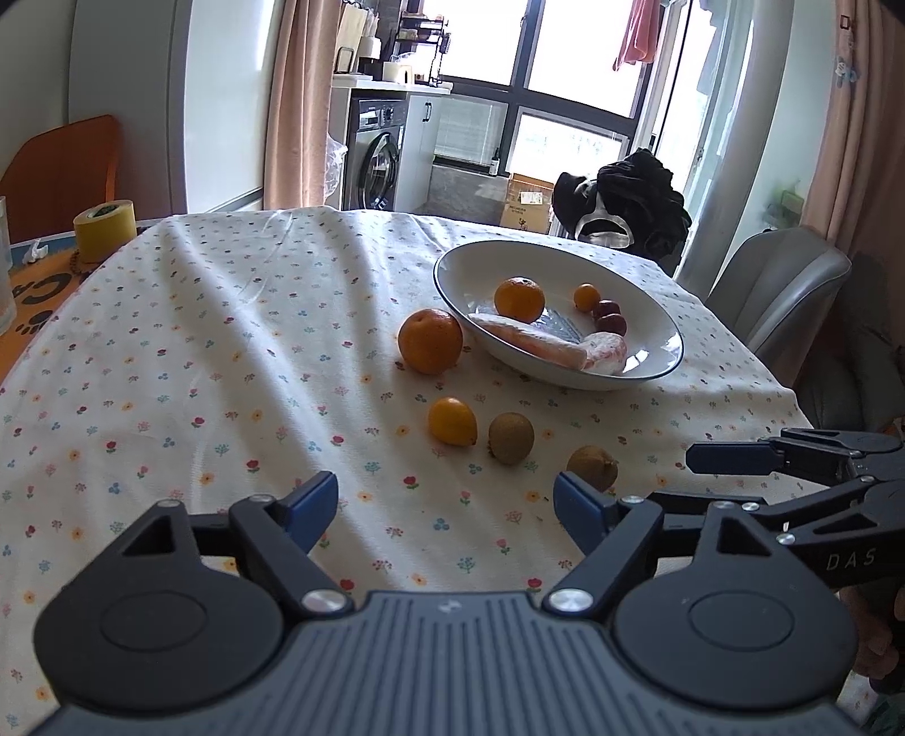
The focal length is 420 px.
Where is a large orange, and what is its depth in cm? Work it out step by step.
Pixel: (429, 341)
Opposite edges: (420, 309), (441, 373)
Size in the image = √((441 - 420)² + (373 - 309)²) = 67 px
True size ≈ 4.2 cm
Depth = focal length · true size / size in the image = 420 · 4.2 / 67 = 26.3 cm
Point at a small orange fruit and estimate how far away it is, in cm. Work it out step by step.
Pixel: (452, 421)
Opposite edges: (427, 417), (477, 426)
Size in the image = √((477 - 427)² + (426 - 417)²) = 51 px
True size ≈ 2.7 cm
Depth = focal length · true size / size in the image = 420 · 2.7 / 51 = 22.2 cm
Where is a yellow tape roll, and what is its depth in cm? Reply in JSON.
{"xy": [105, 226], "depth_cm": 32.3}
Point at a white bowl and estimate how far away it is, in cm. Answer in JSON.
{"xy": [651, 316], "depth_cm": 34.1}
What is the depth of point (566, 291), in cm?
38.3
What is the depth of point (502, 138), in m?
2.507
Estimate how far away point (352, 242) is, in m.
0.401
